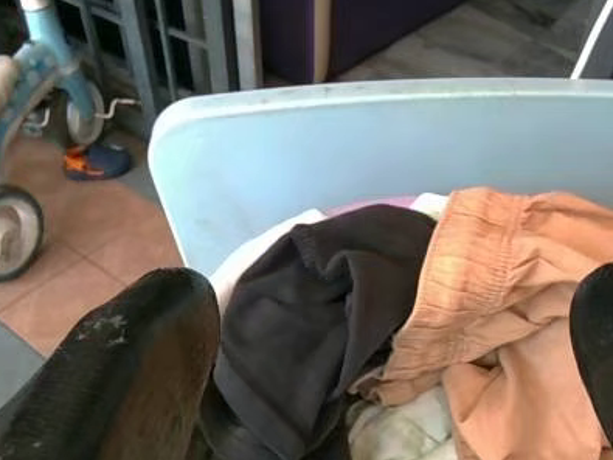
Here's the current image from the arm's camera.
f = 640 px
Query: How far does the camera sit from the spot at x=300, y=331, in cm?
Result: Looks like 29.4 centimeters.
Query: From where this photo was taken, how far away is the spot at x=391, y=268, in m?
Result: It's 0.301 meters away.
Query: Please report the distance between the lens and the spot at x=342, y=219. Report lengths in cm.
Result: Its depth is about 30.8 centimeters.
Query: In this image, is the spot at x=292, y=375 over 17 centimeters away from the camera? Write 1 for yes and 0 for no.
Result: 1
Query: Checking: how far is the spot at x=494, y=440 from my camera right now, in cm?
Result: I'd estimate 28.8 centimeters.
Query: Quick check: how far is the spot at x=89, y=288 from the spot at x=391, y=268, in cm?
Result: approx 95.0 centimeters
